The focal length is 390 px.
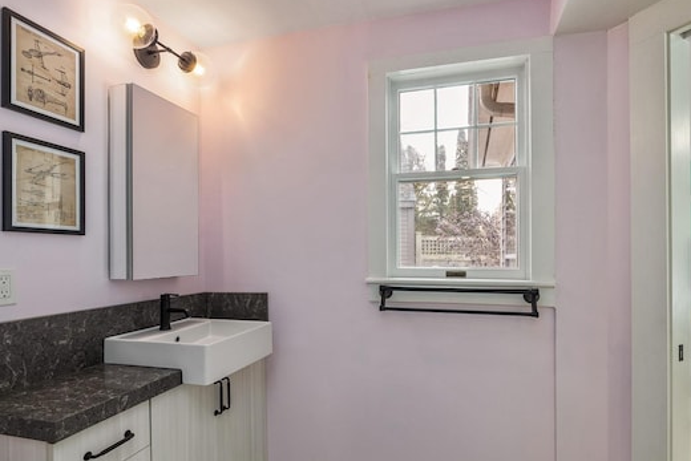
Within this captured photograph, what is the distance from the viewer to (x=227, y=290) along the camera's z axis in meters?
2.26

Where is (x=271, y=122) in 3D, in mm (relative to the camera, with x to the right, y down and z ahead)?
(-405, -590, 2204)

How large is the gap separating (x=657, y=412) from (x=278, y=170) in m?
2.03

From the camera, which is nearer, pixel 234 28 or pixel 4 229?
pixel 4 229

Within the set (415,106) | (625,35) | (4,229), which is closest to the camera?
(4,229)

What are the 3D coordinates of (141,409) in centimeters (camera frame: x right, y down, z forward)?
(-70, 62, 134)

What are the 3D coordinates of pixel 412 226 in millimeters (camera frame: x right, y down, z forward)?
(351, -19, 2054)

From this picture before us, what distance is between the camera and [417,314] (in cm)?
195

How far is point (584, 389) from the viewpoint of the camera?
1722 mm

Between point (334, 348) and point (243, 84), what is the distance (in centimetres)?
155

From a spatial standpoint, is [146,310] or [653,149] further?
[146,310]

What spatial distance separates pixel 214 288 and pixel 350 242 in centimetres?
85

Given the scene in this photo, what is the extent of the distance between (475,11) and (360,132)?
0.77 metres

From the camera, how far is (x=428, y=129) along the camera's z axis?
2056 millimetres

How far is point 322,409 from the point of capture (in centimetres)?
209

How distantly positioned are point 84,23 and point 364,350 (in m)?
1.90

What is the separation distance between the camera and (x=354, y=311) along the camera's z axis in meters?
2.04

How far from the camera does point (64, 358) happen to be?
1.49 metres

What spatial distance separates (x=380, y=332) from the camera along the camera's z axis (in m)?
2.00

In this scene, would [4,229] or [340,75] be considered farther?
[340,75]

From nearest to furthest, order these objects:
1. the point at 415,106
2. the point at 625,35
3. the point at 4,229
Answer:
the point at 4,229 → the point at 625,35 → the point at 415,106

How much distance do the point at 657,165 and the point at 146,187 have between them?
2.14 metres

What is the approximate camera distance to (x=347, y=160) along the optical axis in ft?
6.77
